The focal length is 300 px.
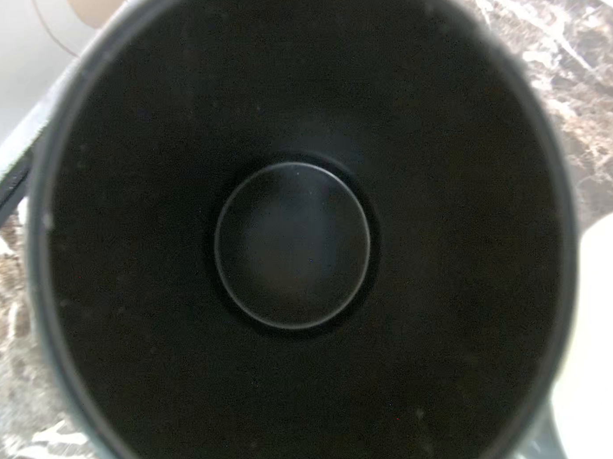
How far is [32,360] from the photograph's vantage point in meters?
0.144

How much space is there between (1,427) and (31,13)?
8.78 inches

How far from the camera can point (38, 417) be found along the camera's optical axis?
139mm

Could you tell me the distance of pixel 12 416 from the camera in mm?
138

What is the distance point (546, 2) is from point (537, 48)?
41 millimetres

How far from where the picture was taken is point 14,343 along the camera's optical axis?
144 mm

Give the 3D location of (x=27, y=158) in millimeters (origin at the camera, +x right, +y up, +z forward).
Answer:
(-204, 49, 205)

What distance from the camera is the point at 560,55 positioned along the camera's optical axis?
0.230m

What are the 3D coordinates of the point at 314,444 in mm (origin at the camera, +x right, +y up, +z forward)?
(2, -48, 71)

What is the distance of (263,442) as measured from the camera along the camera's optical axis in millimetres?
68

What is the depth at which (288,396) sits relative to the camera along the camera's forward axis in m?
0.085

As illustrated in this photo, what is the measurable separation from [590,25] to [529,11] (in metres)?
0.049

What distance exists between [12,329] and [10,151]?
130mm

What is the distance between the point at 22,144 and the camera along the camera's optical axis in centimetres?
20.4

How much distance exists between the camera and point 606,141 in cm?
22.0

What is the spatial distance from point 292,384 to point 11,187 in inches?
9.64

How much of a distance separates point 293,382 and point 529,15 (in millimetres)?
295

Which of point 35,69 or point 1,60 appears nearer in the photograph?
point 1,60

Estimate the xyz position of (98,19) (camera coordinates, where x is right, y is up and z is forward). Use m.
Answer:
(-0.159, 0.150, 0.218)
